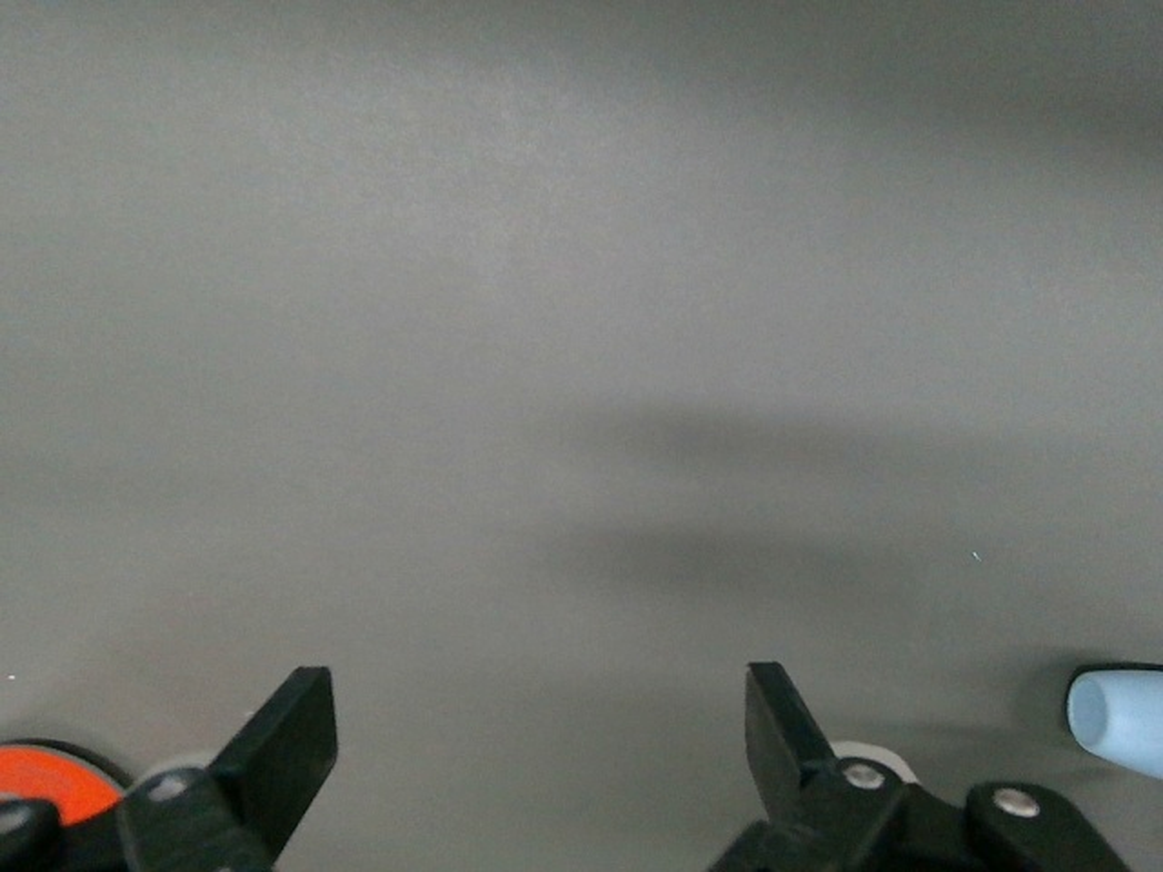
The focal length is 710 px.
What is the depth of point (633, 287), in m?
0.450
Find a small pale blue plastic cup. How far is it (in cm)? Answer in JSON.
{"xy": [1113, 703], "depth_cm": 45.7}
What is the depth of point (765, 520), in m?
0.482
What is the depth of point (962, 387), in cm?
45.5
